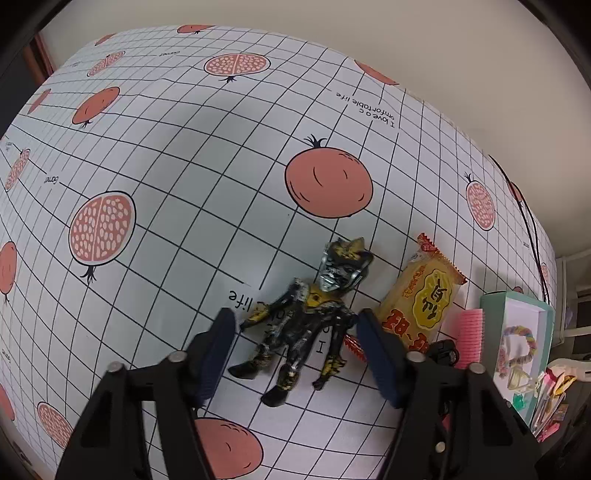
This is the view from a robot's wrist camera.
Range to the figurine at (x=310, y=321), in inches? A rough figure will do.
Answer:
~4 in
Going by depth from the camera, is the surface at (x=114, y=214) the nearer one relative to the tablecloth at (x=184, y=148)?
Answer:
yes
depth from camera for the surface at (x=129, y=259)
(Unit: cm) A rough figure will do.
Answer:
~12 cm
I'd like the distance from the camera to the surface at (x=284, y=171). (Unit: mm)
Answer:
~160 mm
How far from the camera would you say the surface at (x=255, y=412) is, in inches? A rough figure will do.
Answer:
~4 in
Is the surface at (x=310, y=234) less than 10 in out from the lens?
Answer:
yes
